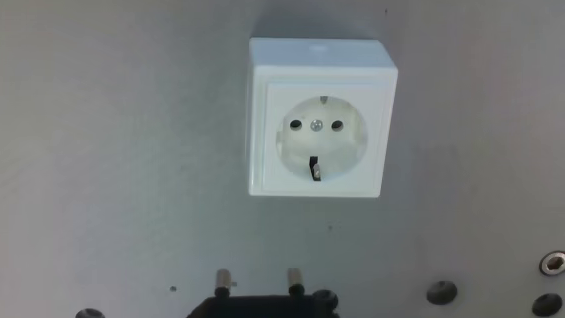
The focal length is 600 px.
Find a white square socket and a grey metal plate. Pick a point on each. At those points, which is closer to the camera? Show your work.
White square socket: pixel (321, 93), depth: about 24.1 cm
Grey metal plate: pixel (86, 165), depth: about 31.5 cm
Compare the depths: 24.1 < 31.5
Closer to the camera: white square socket
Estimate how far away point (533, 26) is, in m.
0.286
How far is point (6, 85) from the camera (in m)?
0.295
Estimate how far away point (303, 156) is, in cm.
26.8
